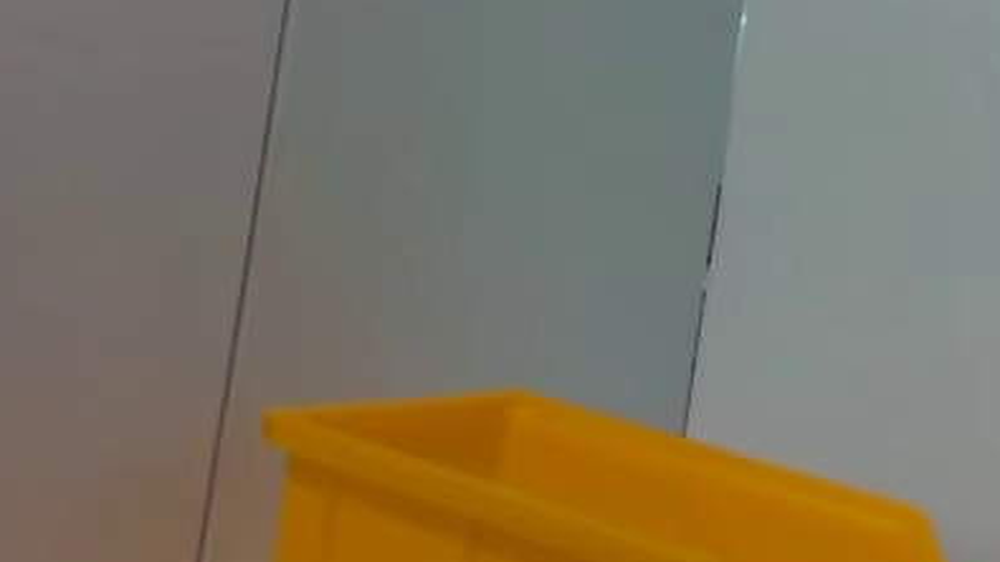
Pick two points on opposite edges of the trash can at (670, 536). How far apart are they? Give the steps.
Actual span: about 22.1 cm
Opposite edges: (277, 536), (932, 536)
Span in the image = 932 - 277 = 655 px
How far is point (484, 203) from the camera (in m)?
0.732
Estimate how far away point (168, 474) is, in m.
0.574
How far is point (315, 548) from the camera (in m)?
0.510
